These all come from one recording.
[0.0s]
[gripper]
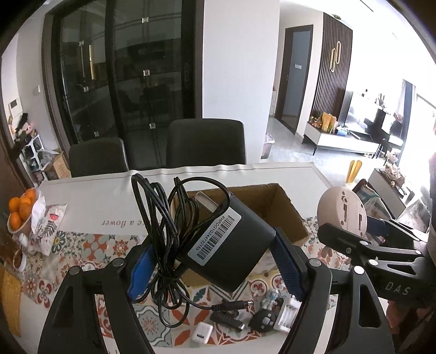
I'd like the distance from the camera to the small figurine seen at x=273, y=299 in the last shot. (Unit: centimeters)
28.2 cm
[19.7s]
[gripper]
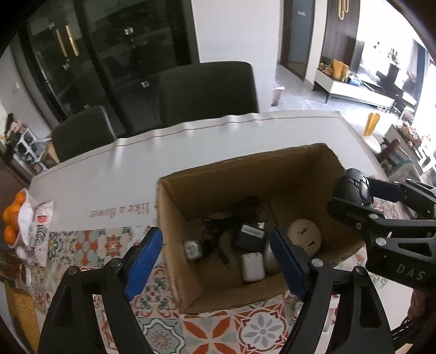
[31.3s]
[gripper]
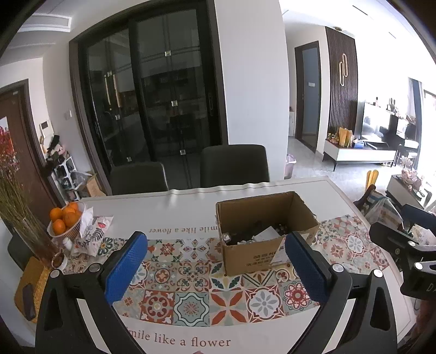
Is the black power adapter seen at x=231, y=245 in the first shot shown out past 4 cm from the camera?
Yes
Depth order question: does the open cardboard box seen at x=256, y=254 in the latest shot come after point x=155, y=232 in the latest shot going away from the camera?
No
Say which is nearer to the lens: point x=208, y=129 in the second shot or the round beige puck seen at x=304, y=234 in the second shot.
The round beige puck seen at x=304, y=234 in the second shot
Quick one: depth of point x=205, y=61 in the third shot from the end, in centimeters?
101.6 cm
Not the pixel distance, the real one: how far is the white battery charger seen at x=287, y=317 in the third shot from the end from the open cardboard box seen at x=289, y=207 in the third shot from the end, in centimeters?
24.9 cm
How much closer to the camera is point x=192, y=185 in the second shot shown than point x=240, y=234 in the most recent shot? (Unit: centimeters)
29.9 cm
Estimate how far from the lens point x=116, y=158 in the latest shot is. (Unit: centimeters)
175.2 cm
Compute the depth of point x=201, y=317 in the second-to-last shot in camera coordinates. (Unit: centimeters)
22.2 cm
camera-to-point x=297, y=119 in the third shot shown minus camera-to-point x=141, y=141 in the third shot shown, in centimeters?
160.5 cm
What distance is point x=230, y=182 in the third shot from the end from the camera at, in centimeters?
59.1 cm
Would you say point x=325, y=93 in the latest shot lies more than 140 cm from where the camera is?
Yes
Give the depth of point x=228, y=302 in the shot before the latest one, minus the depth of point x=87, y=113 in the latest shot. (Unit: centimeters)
-120.2 cm
